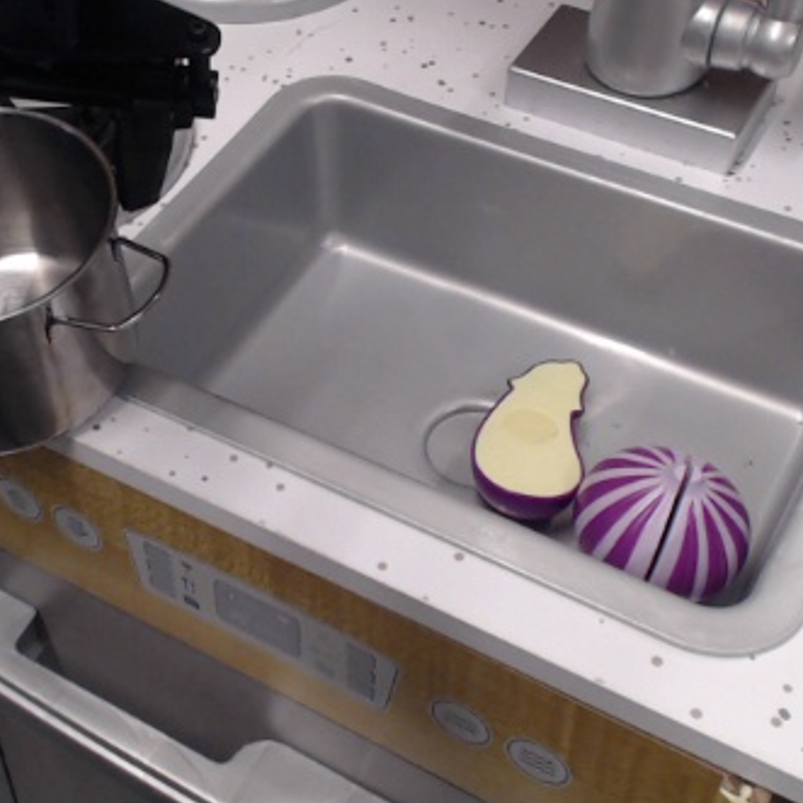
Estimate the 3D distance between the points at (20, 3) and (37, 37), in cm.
1.2
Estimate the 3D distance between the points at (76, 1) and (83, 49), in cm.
1.4
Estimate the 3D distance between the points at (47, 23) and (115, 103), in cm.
3.9
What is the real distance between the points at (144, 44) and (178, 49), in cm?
0.9
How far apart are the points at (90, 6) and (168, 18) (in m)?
0.02
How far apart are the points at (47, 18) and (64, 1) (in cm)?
0.8
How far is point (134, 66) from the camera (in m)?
0.42
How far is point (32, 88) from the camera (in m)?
0.42
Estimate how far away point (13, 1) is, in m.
0.39
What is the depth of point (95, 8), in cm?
41.0
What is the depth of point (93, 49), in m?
0.40
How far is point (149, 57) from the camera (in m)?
0.41
